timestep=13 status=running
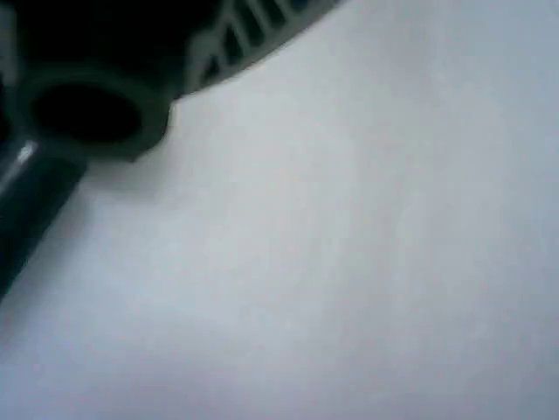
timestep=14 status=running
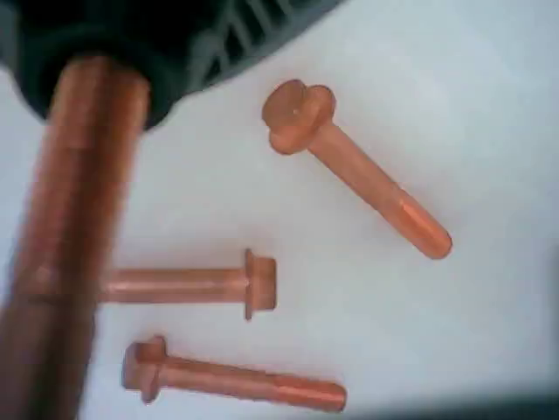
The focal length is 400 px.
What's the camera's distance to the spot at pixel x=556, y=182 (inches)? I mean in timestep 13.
7.9
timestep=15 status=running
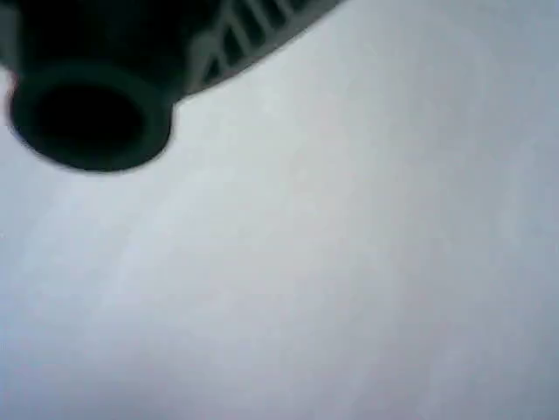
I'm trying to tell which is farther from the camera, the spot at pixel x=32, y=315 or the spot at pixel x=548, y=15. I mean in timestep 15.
spot at pixel x=32, y=315
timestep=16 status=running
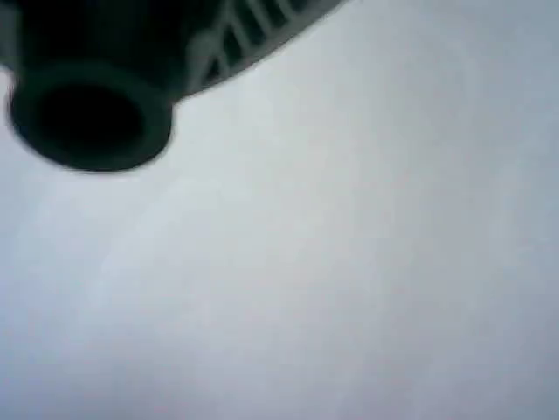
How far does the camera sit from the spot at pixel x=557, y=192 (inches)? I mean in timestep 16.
8.1
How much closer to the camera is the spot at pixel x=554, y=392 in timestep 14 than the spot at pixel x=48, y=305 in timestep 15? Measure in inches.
2.3
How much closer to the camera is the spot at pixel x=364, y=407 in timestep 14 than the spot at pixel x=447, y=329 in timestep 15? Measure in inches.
2.3
